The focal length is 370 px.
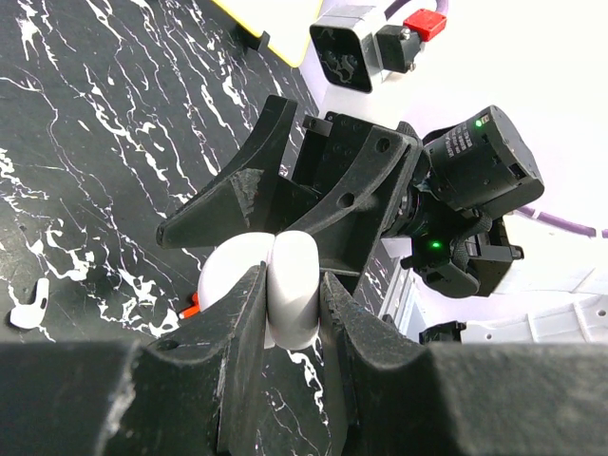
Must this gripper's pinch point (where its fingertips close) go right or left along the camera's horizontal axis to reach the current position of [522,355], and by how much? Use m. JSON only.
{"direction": "right", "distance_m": 0.022}

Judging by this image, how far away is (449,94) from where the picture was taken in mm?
631

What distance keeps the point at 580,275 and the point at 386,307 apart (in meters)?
0.39

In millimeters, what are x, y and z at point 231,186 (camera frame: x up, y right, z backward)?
(27, -40, -229)

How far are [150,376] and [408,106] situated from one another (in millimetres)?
702

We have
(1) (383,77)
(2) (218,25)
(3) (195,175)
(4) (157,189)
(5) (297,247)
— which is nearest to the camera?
(5) (297,247)

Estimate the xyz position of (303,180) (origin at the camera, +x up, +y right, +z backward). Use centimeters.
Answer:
(3.4, 0.4, -25.3)

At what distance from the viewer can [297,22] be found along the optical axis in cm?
56.8

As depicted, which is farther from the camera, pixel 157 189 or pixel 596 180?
pixel 596 180

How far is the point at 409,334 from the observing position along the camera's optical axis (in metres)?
0.73

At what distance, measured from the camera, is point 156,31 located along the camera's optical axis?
394 mm

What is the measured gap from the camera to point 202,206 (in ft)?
0.72

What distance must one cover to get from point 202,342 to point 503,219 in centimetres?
30.5

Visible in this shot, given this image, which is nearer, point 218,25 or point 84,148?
point 84,148

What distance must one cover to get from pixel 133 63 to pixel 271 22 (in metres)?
0.25

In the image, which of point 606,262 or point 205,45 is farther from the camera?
point 205,45

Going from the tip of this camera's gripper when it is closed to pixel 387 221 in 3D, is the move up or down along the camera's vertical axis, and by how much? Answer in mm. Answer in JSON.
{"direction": "up", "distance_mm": 23}

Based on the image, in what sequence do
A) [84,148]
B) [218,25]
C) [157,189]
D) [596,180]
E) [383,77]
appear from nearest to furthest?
[383,77] → [84,148] → [157,189] → [218,25] → [596,180]

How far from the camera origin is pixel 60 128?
27.8cm

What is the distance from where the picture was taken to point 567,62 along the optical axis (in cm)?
54.5

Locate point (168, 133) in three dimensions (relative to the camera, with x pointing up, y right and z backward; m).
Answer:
(0.096, -0.127, -0.367)

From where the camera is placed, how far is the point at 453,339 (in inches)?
19.48

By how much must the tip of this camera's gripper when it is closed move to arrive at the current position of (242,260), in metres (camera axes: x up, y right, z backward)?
(0.006, -0.022, -0.012)

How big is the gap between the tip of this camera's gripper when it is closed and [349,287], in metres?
0.07

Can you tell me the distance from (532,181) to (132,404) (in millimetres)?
270

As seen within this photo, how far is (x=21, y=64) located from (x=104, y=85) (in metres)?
0.06

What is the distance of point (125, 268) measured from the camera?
28.9cm
